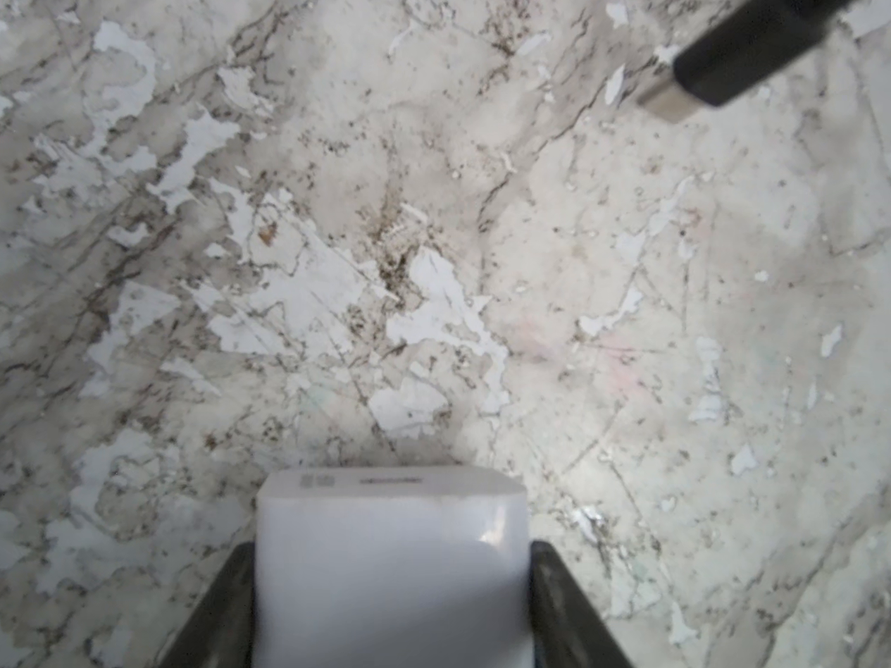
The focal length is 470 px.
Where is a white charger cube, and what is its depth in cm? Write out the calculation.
Pixel: (390, 552)
Endpoints: (256, 588), (527, 588)
Size in pixels = 527 - 256 = 271 px
Actual size: about 4.6 cm
Depth = focal length * actual size / size in pixels = 470 * 4.6 / 271 = 8.0 cm
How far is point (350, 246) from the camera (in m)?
0.118
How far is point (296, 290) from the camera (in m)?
0.115
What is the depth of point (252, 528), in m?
0.105
